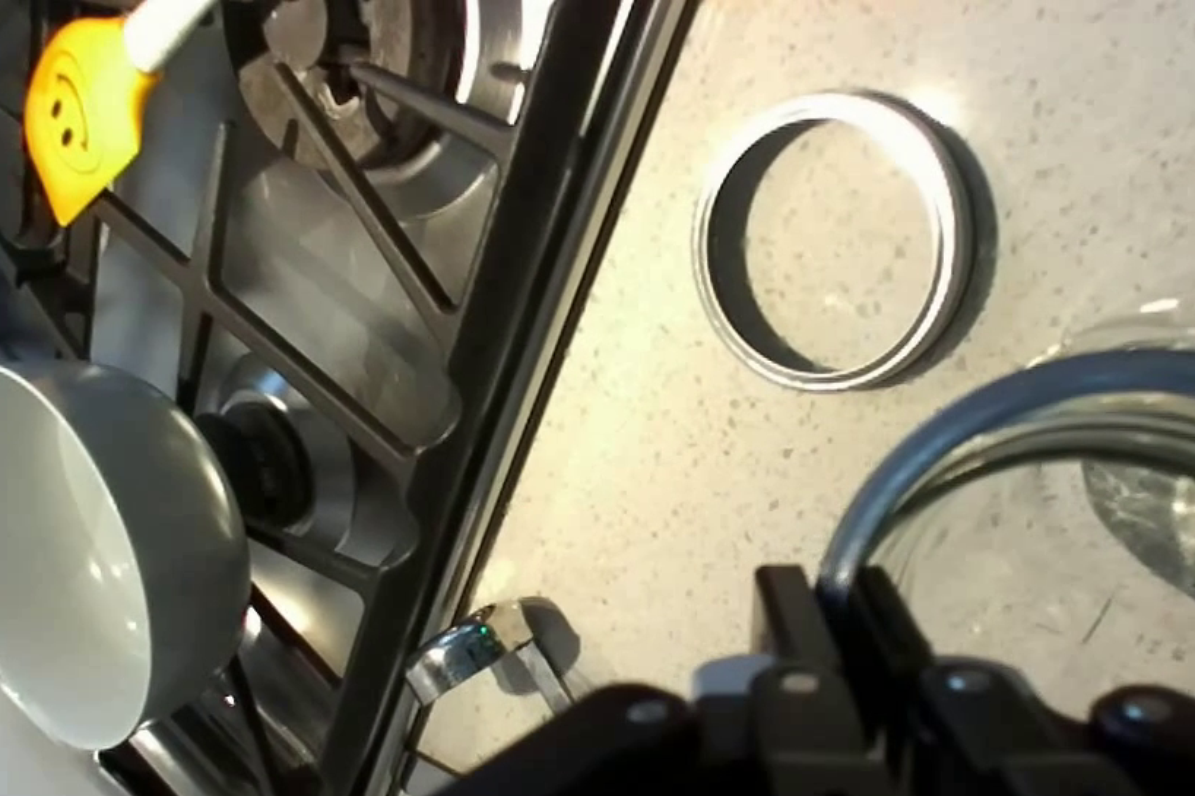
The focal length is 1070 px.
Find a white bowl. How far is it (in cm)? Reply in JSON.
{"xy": [40, 530], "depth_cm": 53.4}
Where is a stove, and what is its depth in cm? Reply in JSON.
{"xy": [326, 268], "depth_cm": 51.6}
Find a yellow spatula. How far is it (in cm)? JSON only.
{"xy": [105, 53], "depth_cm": 43.0}
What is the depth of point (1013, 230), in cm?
30.0
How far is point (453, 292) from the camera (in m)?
0.445
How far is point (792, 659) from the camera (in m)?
0.138
